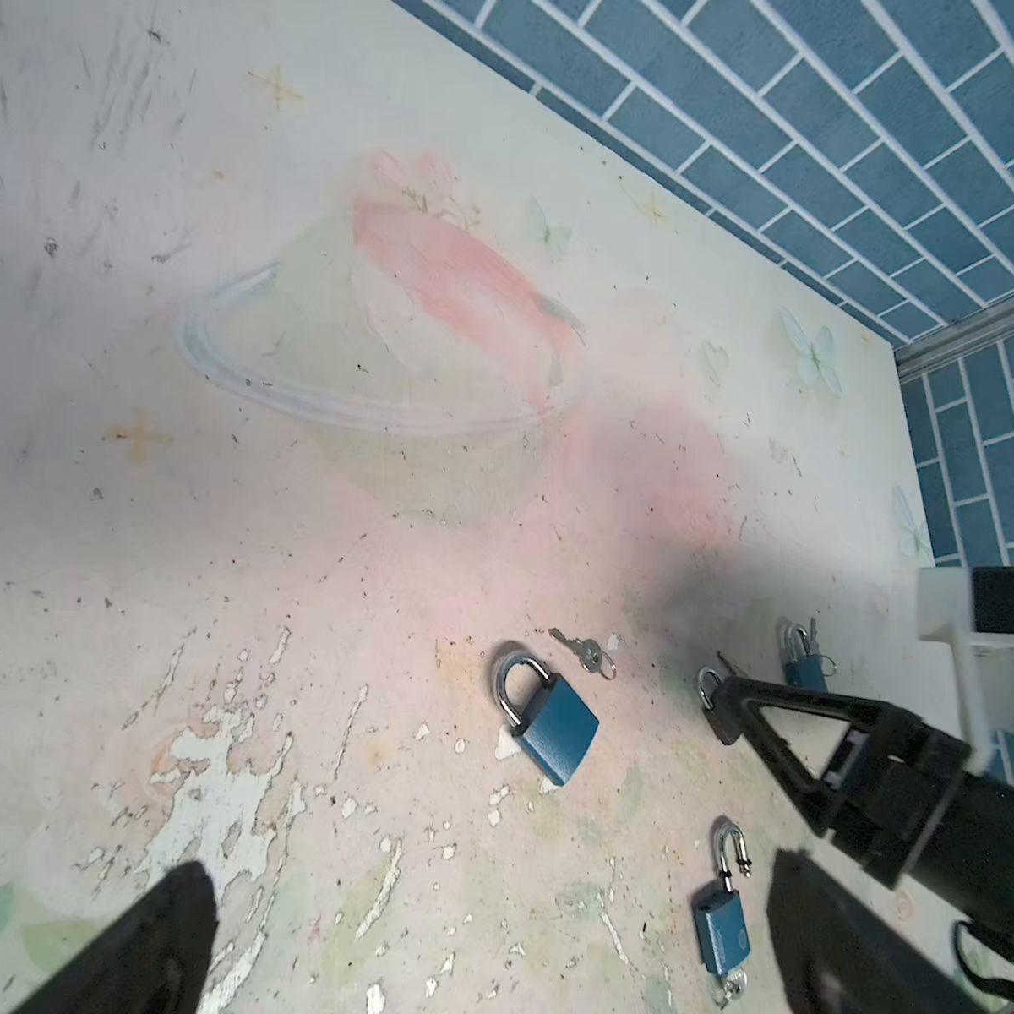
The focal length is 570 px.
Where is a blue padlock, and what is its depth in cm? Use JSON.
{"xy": [557, 727], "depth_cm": 32.1}
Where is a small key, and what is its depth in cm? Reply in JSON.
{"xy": [586, 649], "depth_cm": 36.3}
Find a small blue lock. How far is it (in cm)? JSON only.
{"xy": [721, 920], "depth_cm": 36.0}
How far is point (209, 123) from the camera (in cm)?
30.1
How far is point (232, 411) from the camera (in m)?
0.276
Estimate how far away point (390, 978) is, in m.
0.261
